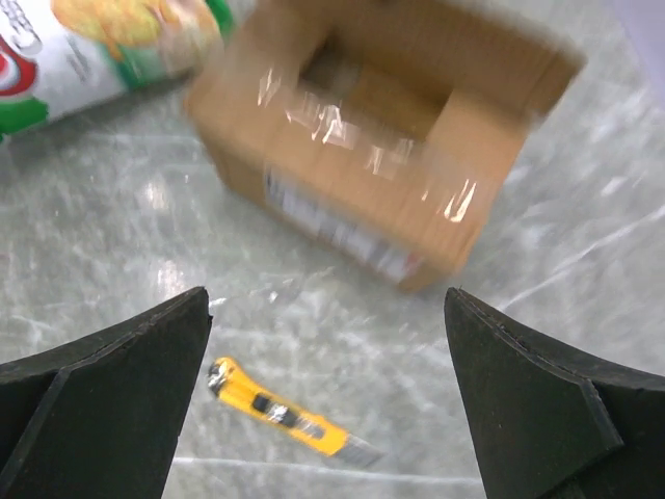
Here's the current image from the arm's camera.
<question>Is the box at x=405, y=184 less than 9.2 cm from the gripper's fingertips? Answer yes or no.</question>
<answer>No</answer>
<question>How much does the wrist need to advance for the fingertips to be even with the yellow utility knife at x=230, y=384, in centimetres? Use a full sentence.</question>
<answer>Looking down the gripper's axis, the fingertips are behind the yellow utility knife at x=230, y=384 by 5.0 cm.</answer>
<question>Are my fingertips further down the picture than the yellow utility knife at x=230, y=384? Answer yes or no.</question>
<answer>No.</answer>
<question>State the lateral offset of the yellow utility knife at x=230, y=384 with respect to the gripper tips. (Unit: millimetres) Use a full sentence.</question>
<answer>Laterally, the yellow utility knife at x=230, y=384 lies away from the gripper tips by 89 mm to the left.</answer>
